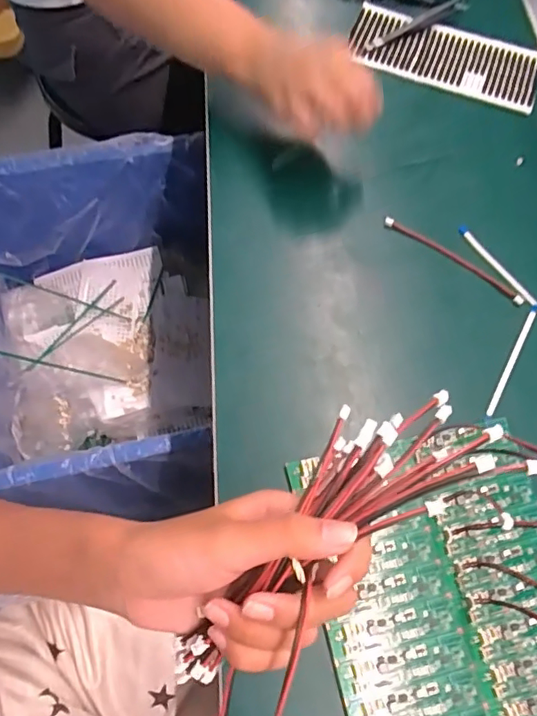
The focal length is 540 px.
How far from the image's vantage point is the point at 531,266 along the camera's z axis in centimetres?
46.8

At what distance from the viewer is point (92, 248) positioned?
2.574ft

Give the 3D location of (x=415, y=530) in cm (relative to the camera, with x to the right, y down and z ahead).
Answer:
(10.0, 11.7, 35.3)

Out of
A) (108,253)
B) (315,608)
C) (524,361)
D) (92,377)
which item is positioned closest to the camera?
(315,608)

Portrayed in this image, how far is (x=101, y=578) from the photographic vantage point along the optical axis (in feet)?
0.776

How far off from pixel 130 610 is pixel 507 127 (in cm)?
52.6

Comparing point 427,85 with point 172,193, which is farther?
point 172,193

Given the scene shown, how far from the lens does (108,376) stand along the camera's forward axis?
703 millimetres

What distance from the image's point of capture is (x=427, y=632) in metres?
0.322

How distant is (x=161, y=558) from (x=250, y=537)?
0.040 metres

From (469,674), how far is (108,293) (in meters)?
0.652

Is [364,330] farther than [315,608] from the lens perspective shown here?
Yes

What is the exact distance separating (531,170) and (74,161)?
0.502 meters

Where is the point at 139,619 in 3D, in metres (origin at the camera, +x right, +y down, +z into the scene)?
(-0.060, 0.121, 0.238)

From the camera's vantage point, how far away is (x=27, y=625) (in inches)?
15.78

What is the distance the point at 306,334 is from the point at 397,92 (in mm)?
277

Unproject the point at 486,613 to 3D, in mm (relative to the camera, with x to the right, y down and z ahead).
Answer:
(140, 165, 327)

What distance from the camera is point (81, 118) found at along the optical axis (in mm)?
862

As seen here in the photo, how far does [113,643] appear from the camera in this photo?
1.391 ft

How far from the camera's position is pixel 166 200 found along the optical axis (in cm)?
76.6

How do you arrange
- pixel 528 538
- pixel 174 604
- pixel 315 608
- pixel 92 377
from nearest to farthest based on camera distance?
1. pixel 315 608
2. pixel 174 604
3. pixel 528 538
4. pixel 92 377

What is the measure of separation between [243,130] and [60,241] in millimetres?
350

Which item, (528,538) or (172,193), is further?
(172,193)
